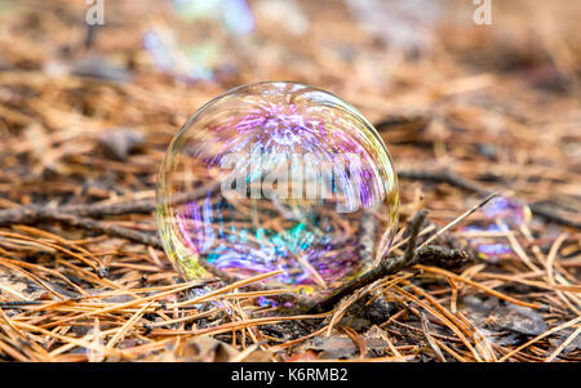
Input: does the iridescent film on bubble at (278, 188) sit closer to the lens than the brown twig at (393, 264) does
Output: nope
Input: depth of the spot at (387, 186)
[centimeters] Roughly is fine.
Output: The depth is 23 cm.
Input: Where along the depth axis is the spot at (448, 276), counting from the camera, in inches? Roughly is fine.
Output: It's 9 in away.
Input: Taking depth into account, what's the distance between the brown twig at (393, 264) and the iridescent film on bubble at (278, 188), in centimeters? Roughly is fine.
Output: I get 5 cm.
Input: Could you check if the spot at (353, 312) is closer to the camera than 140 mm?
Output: nope
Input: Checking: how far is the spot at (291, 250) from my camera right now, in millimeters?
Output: I'd estimate 242 mm.
